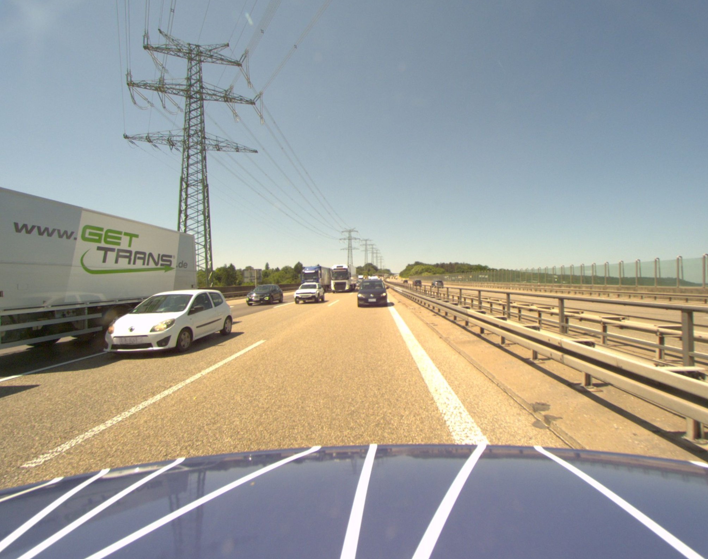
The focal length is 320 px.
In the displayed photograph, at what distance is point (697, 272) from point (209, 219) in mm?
83201

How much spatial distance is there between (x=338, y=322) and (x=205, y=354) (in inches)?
221

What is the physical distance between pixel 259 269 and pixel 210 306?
120 feet

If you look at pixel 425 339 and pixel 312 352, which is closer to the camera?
pixel 312 352

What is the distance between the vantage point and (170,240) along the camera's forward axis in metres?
12.0

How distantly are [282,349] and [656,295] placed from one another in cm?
3101

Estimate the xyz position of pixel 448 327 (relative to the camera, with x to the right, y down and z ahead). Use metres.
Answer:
(3.05, 1.52, 10.03)

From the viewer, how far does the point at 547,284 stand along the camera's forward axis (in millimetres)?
43609

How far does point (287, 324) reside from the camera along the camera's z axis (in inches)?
513

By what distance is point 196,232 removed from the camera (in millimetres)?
78071

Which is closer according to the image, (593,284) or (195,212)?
(593,284)

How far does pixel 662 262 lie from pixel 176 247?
1399 inches

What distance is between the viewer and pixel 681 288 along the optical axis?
23.6 meters

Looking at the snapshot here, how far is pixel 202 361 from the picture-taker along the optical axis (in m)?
7.49

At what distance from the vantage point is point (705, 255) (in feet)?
71.9

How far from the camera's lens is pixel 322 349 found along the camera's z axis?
26.2ft

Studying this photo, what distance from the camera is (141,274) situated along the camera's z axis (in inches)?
413

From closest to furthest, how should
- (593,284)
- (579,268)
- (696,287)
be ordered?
(696,287)
(593,284)
(579,268)

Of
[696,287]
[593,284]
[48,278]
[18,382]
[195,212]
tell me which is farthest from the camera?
[195,212]

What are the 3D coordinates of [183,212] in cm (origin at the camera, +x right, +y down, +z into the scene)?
(-3716, -1473, 7348)

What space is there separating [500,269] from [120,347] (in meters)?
64.4

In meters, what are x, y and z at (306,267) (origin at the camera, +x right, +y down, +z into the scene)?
(-6.79, -1.75, 47.74)

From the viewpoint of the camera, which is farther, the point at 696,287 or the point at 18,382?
the point at 696,287
